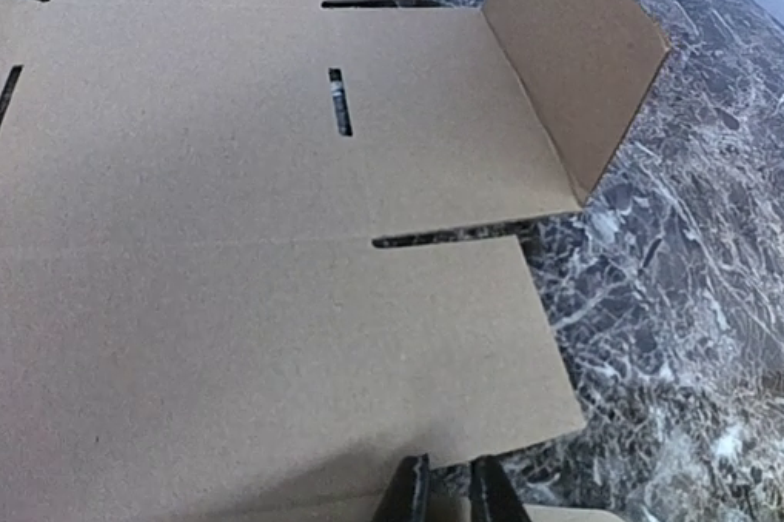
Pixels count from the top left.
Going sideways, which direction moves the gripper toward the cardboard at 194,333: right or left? left
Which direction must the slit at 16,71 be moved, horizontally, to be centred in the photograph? right
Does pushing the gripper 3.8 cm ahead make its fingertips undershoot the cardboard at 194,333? no
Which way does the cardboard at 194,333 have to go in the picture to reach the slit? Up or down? up
